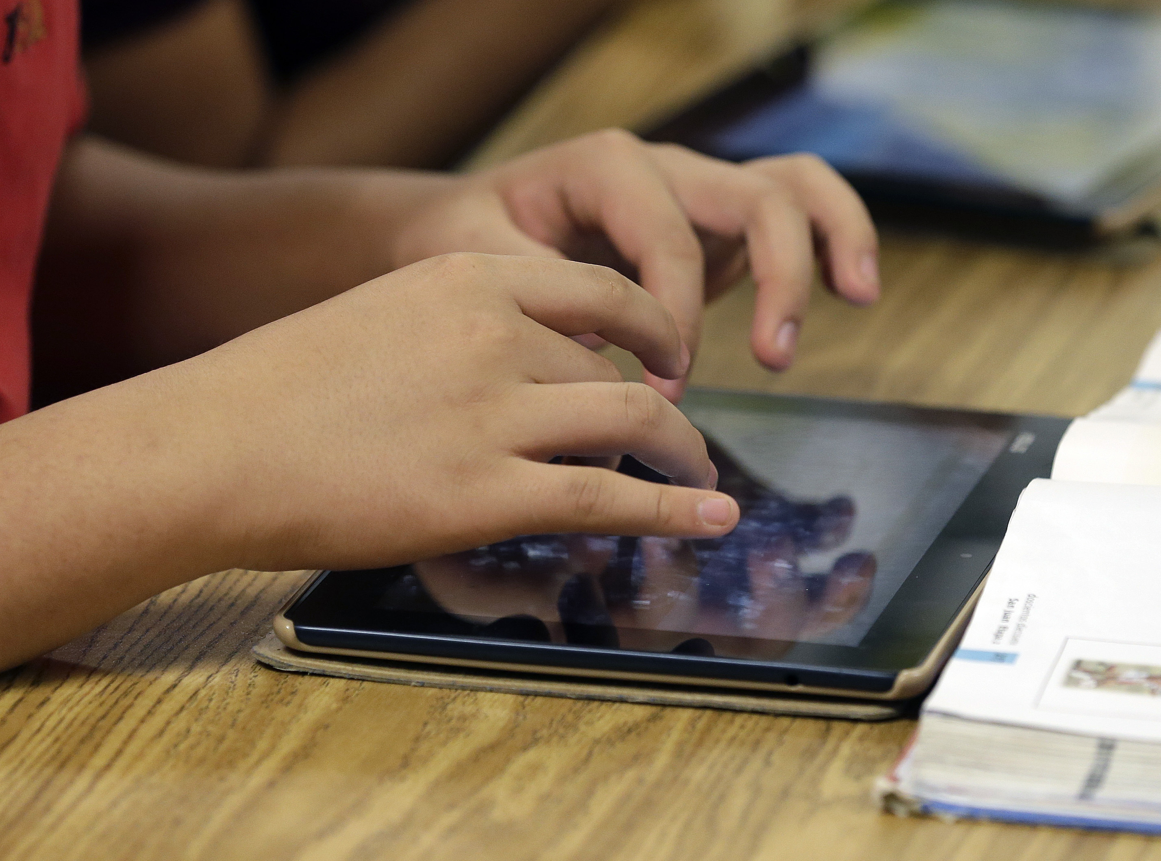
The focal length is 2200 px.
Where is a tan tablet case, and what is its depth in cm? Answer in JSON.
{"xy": [569, 685], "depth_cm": 64.8}
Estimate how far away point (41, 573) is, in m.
0.658
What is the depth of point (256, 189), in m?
0.963
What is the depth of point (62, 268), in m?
0.991
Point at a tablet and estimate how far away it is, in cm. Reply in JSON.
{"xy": [734, 598], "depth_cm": 66.6}
